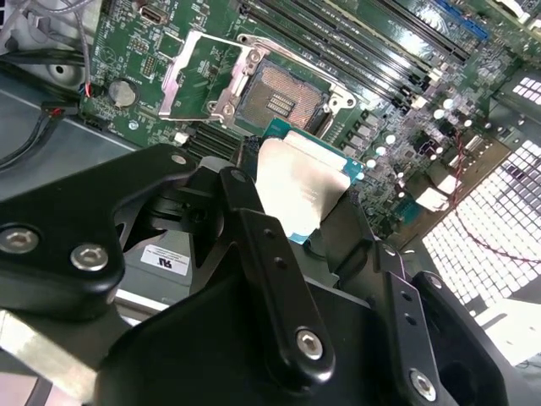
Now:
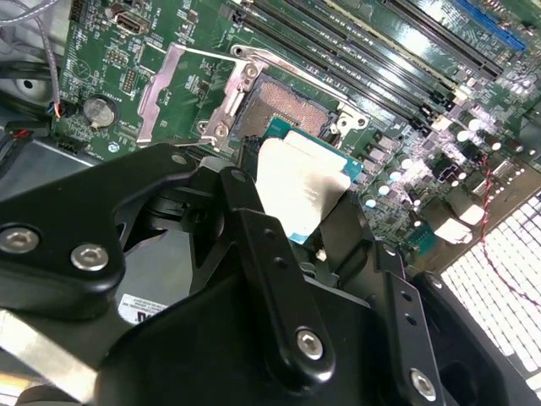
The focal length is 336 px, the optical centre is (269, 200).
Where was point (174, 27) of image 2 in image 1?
[189, 18]
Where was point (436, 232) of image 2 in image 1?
[418, 200]
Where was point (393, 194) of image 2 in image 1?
[380, 169]
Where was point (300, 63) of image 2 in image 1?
[297, 50]
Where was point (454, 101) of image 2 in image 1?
[430, 82]
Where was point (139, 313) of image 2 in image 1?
[160, 259]
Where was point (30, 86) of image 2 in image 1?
[61, 71]
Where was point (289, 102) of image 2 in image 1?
[287, 84]
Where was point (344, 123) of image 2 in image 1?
[335, 103]
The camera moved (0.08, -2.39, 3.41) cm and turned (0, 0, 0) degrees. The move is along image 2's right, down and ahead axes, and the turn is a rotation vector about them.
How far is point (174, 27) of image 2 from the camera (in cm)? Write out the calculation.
In image 1: (189, 18)
Lens distortion: small
With the camera's turn undone = (189, 18) rotated by (0, 0, 0) degrees = (189, 18)
Shift in x = 189 − 174 = 15 px
Pixels from centre = 189 − 269 = -80 px
Depth = (focal length × move right − pixels from centre × move ahead) / shift = (336 × 0.08 − (-80) × 3.41) / 15 = (26.88 − (-272.8)) / 15 = 299.68 / 15 = 20.0 cm
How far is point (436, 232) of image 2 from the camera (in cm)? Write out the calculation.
In image 1: (418, 200)
Lens distortion: small
With the camera's turn undone = (418, 200) rotated by (0, 0, 0) degrees = (418, 200)
Shift in y = 200 − 232 = -32 px
Pixels from centre = 200 − 200 = 0 px
Depth = (focal length × move down − pixels from centre × move ahead) / shift = (336 × (-2.39) − 0 × 3.41) / (-32) = (-803.04 − 0) / (-32) = -803.04 / (-32) = 25.1 cm
